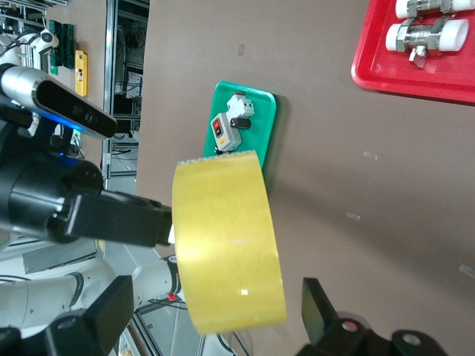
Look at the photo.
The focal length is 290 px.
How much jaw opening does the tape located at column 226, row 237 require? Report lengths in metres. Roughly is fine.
0.05
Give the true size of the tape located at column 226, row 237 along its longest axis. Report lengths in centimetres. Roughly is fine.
10
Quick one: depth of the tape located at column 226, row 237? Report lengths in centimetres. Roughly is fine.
15
